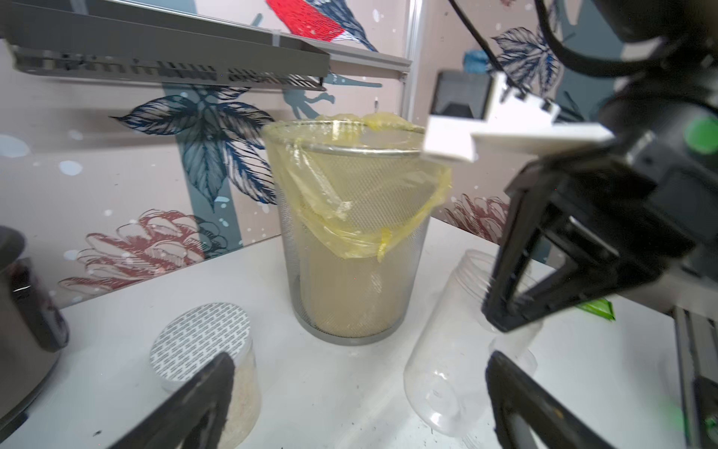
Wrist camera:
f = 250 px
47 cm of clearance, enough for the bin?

Yes.

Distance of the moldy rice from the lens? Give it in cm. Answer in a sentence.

The distance from the camera to the moldy rice is 25.6 cm.

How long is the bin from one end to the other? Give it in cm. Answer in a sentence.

The actual length of the bin is close to 35.5 cm.

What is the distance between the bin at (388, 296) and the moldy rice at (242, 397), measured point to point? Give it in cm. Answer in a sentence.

The 3D distance between the bin and the moldy rice comes to 20.2 cm.

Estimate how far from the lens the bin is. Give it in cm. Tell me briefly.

The depth of the bin is 35.8 cm.

